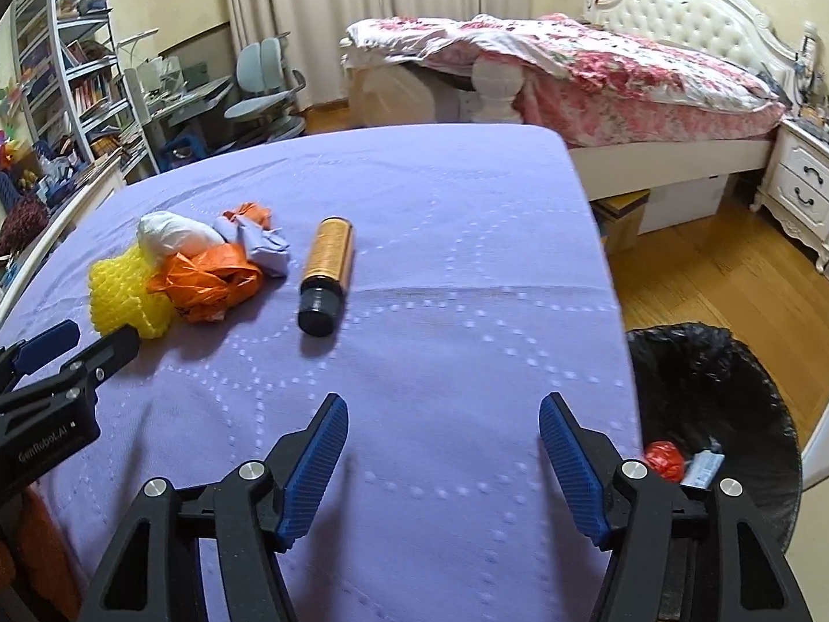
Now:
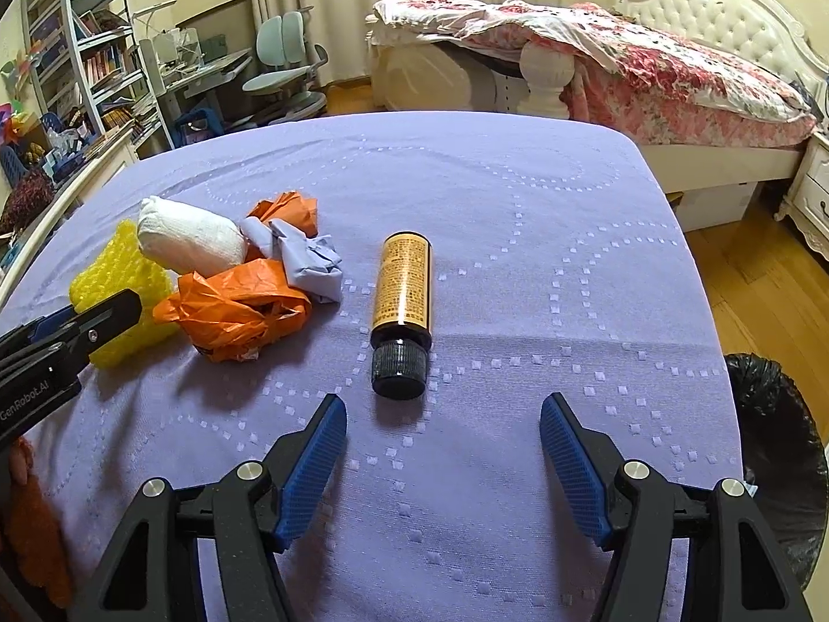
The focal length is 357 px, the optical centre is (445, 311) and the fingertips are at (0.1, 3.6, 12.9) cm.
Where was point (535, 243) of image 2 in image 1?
[442, 222]
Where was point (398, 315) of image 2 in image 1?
[319, 271]
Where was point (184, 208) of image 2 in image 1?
[171, 216]
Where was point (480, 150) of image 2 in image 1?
[415, 155]
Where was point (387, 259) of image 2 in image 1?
[317, 236]
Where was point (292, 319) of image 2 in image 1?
[247, 285]
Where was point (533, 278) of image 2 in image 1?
[435, 246]
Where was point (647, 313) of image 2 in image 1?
[532, 264]
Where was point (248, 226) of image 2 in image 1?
[219, 223]
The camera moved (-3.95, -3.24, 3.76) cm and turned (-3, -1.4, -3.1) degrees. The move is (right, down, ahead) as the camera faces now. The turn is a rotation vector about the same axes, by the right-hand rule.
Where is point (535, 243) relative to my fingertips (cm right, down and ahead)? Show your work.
Same point in image 1: (442, 222)
Lens distortion: small
With the camera's turn undone = (442, 222) rotated by (3, 1.4, 3.1) degrees = (456, 202)
Parallax in x = 456 − 535 = -79 px
Pixels from centre = 456 − 445 = 11 px
Depth = (focal length × move right − pixels from centre × move ahead) ÷ parallax = (357 × (-3.95) − 11 × 3.76) ÷ (-79) = (-1410.15 − 41.36) ÷ (-79) = -1451.51 ÷ (-79) = 18.4 cm
Right of the camera ≈ 4.8 cm
Down from the camera ≈ -3.6 cm
Offset = (right, down, depth) − fingertips = (4.8, -3.6, 18.4) − (0.1, 3.6, 12.9) = (4.7, -7.2, 5.5) cm
If I closed now, would that point be between the fingertips? no
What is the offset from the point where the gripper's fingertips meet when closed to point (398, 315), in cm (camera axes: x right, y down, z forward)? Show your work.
Same point in image 1: (319, 271)
Lens distortion: too large to triangulate
Estimated depth ≈ 12.8 cm
Right of the camera = (x − centre x) × depth ÷ focal length = (398 − 445) × 12.8 ÷ 357 = -1.7 cm
Down from the camera = (y − centre y) × depth ÷ focal length = (315 − 311) × 12.8 ÷ 357 = 0.1 cm
Offset = (right, down, depth) − fingertips = (-1.7, 0.1, 12.8) − (0.1, 3.6, 12.9) = (-1.8, -3.5, -0.1) cm
If I closed now, would that point be between the fingertips? no
